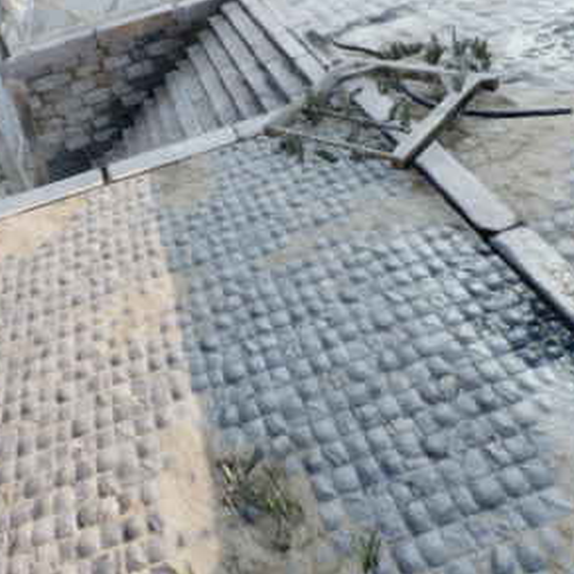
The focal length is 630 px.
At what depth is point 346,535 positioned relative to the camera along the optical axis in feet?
11.1

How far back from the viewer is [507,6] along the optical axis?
7.17 m

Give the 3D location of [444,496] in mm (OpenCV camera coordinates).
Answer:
(739, 958, 3449)

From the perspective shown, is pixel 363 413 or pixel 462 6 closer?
pixel 363 413

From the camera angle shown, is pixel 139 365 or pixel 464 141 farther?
pixel 464 141

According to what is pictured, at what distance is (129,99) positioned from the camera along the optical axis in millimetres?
10376

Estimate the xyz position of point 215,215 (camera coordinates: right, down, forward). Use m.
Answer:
(-0.62, -0.63, 5.37)

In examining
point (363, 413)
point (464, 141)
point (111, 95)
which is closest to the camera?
point (363, 413)

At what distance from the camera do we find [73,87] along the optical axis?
994cm

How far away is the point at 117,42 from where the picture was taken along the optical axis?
9.55m

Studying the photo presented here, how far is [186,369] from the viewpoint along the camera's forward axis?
4256mm

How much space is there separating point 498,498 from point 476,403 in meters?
0.51

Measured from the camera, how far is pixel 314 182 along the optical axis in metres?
5.45

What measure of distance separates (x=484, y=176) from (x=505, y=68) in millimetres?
1822

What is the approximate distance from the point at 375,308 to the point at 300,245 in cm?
86

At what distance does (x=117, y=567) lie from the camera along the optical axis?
3.46 m

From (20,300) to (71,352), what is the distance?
86cm

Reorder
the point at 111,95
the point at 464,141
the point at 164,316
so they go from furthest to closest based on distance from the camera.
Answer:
1. the point at 111,95
2. the point at 464,141
3. the point at 164,316

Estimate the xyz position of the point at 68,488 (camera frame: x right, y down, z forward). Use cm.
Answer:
(-127, 110, 381)

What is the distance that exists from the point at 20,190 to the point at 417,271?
29.6 feet

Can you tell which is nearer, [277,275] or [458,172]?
[277,275]

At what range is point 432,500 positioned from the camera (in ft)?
11.3

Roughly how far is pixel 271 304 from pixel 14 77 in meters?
7.37
